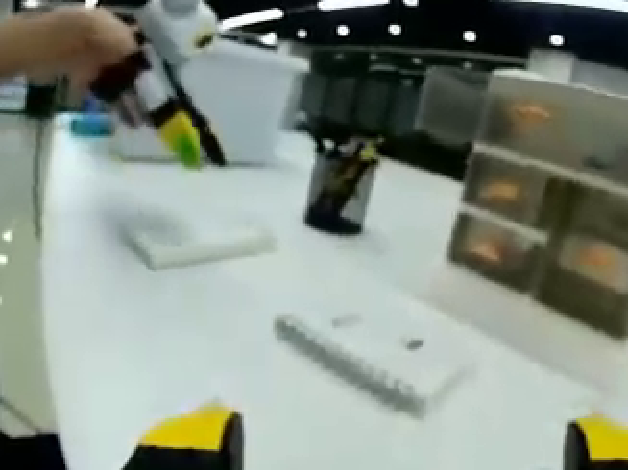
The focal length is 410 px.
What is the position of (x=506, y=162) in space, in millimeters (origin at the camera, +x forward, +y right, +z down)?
(380, 194, -76)

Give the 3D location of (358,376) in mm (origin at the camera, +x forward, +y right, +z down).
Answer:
(225, 23, 82)

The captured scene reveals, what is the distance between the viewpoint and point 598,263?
30.6cm

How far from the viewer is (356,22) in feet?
17.260

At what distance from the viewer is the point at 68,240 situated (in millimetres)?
343

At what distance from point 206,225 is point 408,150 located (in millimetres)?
5040

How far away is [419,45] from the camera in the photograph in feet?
17.105

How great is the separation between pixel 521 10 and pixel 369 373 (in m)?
5.263

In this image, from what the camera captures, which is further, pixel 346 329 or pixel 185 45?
pixel 185 45

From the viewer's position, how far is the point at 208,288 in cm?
31.4

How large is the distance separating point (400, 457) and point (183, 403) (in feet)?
0.361

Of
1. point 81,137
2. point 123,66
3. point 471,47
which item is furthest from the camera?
point 471,47

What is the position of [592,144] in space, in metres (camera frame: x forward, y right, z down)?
(0.303, 0.250, -0.085)

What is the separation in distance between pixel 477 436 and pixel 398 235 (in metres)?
0.380

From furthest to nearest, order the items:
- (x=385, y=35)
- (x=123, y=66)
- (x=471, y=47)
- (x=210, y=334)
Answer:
(x=385, y=35) → (x=471, y=47) → (x=123, y=66) → (x=210, y=334)

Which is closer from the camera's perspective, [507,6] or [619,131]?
[619,131]

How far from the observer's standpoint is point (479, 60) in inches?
189.90

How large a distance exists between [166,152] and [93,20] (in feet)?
1.444

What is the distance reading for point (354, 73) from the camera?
565.2 centimetres

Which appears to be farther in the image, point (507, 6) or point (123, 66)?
point (507, 6)

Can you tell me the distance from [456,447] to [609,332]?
23.1cm

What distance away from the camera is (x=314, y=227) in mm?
515

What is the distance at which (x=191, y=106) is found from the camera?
1.339 ft
